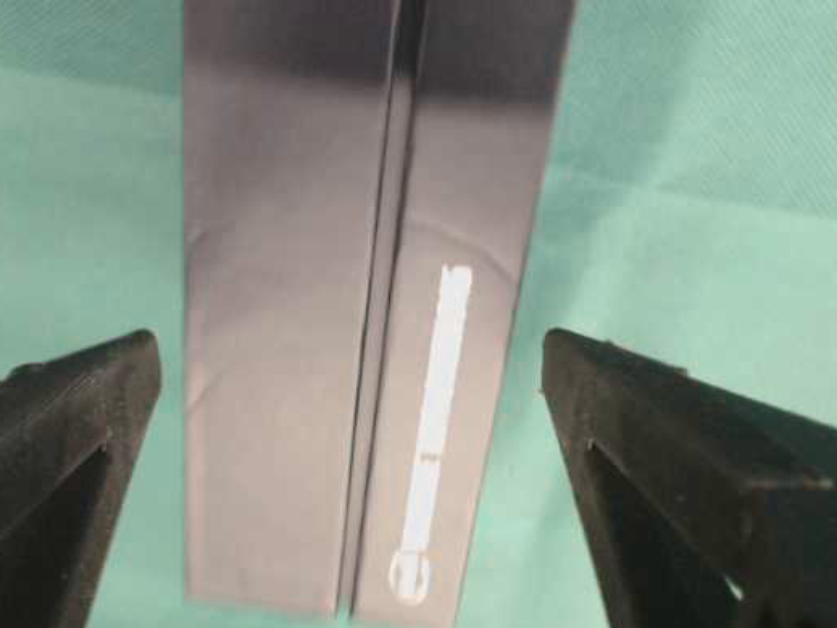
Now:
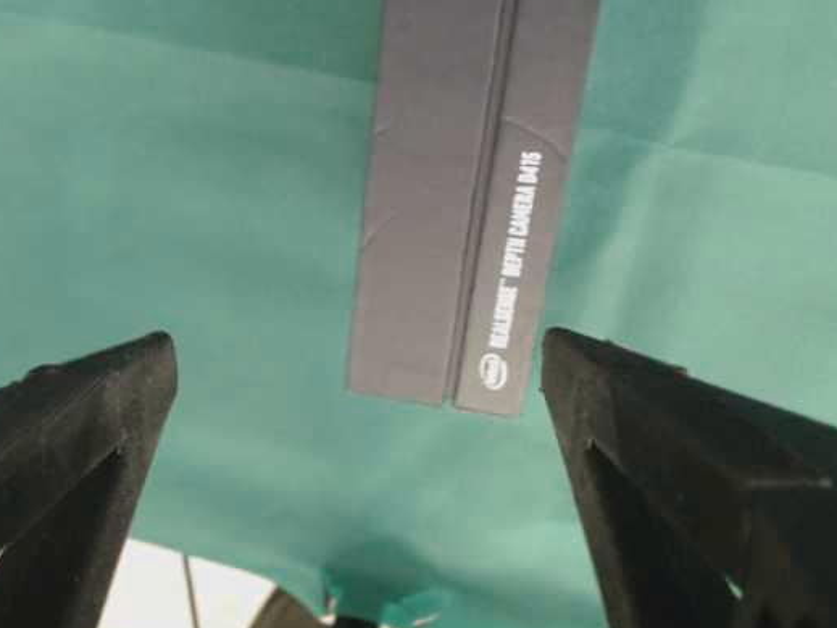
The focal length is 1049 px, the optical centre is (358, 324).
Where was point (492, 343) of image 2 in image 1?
[405, 540]
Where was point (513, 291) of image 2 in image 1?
[435, 469]
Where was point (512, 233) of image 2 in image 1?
[429, 390]
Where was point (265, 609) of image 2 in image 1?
out of view
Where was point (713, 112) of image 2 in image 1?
[715, 141]
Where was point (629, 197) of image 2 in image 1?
[593, 260]
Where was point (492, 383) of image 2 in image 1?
[408, 597]
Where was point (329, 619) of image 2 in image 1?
out of view
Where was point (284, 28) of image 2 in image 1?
[76, 25]
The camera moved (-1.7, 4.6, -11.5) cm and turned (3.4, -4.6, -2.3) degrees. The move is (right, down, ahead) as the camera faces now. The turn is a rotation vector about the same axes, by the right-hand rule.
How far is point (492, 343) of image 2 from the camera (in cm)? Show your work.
In image 1: (405, 540)
Lens distortion: small
With the camera's turn undone = (405, 540) rotated by (-3.4, 4.6, 2.3) degrees = (481, 611)
Parallax in y = 611 - 343 = 268 px
Pixels from centre = 611 - 324 = 287 px
Depth = (focal length * move down - pixels from centre * move ahead) / parallax = (1049 * 4.6 - 287 * (-11.5)) / 268 = (4825.4 - (-3300.5)) / 268 = 8125.9 / 268 = 30.3 cm
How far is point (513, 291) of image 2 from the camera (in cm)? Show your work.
In image 1: (435, 469)
Lens distortion: small
With the camera's turn undone = (435, 469) rotated by (-3.4, 4.6, 2.3) degrees = (514, 539)
Parallax in y = 539 - 291 = 248 px
Pixels from centre = 539 - 324 = 215 px
Depth = (focal length * move down - pixels from centre * move ahead) / parallax = (1049 * 4.6 - 215 * (-11.5)) / 248 = (4825.4 - (-2472.5)) / 248 = 7297.9 / 248 = 29.4 cm
